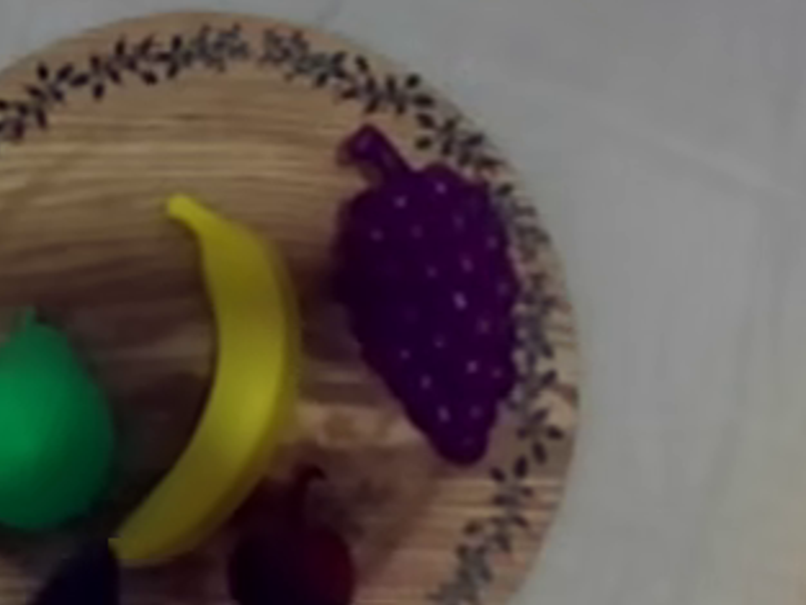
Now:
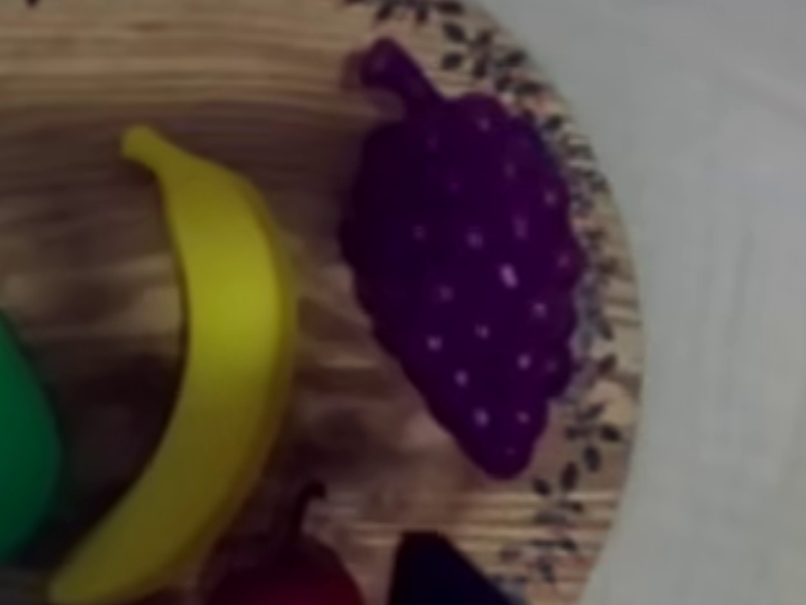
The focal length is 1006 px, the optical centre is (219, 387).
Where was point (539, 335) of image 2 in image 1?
[485, 346]
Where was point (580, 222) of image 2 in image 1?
[524, 266]
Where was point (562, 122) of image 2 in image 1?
[512, 188]
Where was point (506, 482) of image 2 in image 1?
[467, 470]
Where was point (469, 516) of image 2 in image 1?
[439, 498]
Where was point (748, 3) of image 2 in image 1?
[673, 87]
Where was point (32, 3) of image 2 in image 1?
[97, 97]
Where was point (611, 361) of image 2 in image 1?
[552, 375]
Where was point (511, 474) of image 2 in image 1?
[470, 463]
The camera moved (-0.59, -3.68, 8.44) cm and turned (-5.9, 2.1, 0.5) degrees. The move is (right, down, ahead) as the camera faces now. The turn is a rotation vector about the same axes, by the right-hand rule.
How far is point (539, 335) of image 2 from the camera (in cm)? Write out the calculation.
Match in image 1: (485, 346)
Lens distortion: too large to triangulate
Depth by eye ≈ 26.7 cm
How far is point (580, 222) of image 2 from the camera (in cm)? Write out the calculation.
Match in image 1: (524, 266)
Lens distortion: too large to triangulate
Depth by eye ≈ 30.3 cm
